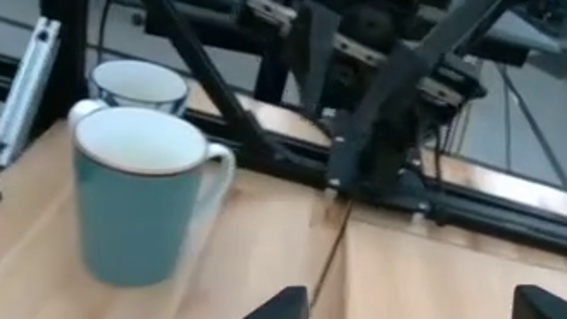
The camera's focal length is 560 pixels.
**how much behind the surface at (369, 261) is the surface at (304, 283)
Tell me briefly.**
Approximately 187mm.

**What's the depth to the surface at (562, 75)? Tell me briefly.**
Looks like 4600mm.

**Tell me: the surface at (490, 280) or the surface at (14, 30), which is nearer the camera? Tell me briefly.**
The surface at (490, 280), by the look of it.

**In terms of distance from the camera, does the surface at (295, 218) exceed the surface at (417, 268)? Write 1 for yes and 0 for no.**
1

**Distance of the surface at (14, 30) relative to the surface at (417, 268)? Tell me briefly.**
~2902mm

**What is the true 3D distance from the surface at (369, 261) to the surface at (304, 283)? Tell me briefly.**
The distance is about 197mm.

